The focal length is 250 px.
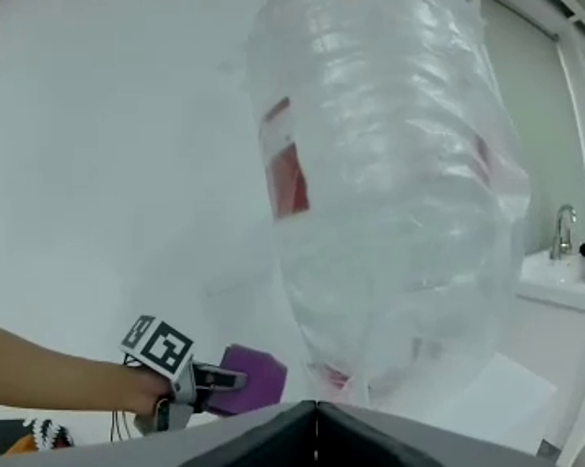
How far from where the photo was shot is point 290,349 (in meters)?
0.626

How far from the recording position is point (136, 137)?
601 millimetres

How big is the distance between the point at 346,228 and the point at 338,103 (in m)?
0.100

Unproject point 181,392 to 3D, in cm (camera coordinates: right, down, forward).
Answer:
(-14.9, 19.8, 26.6)

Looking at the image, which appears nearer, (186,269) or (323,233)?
(323,233)

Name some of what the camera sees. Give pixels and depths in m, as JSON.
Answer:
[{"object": "bottle", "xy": [373, 171], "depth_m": 0.179}, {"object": "cloth", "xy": [250, 378], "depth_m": 0.366}]

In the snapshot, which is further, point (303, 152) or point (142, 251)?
point (142, 251)

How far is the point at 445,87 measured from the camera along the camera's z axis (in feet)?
0.562

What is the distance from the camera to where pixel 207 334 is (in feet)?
1.967

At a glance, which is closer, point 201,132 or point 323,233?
point 323,233

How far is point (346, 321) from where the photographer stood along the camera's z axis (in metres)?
0.202

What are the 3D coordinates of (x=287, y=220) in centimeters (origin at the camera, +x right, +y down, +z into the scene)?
(-0.5, -1.2, 22.8)

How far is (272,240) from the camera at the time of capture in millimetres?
635

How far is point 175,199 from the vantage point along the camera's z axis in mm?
608

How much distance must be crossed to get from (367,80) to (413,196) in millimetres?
99

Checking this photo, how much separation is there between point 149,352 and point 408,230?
1.031ft

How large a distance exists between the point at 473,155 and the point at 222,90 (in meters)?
0.657

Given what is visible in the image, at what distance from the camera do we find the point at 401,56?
174 mm
